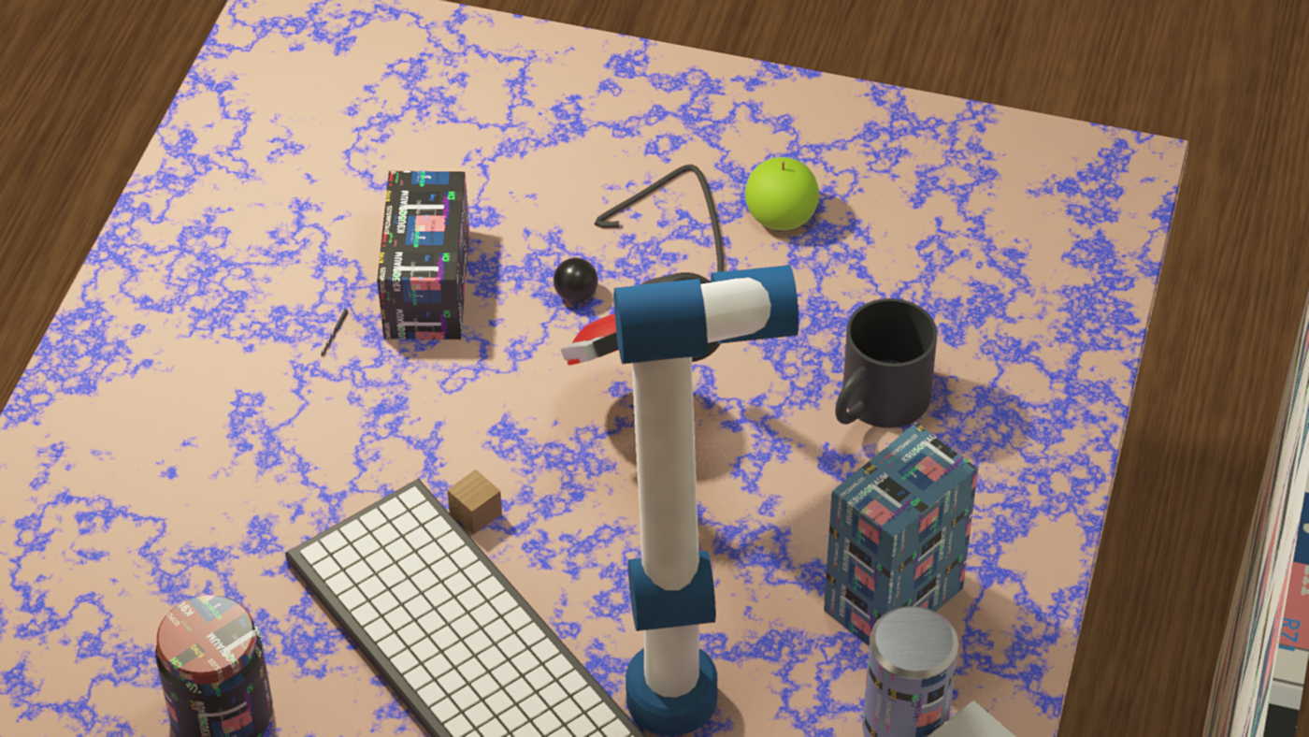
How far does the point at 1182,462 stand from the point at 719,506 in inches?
48.65

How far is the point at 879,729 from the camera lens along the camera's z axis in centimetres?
224.5

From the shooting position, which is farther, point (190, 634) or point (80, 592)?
point (80, 592)

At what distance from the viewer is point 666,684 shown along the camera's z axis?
2.256m

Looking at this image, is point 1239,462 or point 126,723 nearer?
point 126,723

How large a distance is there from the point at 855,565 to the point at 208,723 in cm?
51.1

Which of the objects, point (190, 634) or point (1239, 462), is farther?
point (1239, 462)

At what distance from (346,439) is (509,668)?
0.287m

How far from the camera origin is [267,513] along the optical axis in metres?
2.431

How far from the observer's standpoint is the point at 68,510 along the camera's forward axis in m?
2.434

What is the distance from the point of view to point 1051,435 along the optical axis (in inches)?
97.70

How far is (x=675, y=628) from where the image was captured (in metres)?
2.199

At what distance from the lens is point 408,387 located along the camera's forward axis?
2519 millimetres

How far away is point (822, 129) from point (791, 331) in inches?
21.76

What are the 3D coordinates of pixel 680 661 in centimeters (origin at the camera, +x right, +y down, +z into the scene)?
(2.0, 22.3, 223.4)

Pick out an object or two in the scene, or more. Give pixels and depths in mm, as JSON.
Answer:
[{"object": "box", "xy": [424, 255], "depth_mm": 2514}]

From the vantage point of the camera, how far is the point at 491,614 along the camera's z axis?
92.20 inches

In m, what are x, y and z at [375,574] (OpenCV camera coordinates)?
(-0.225, 0.166, 2.372)
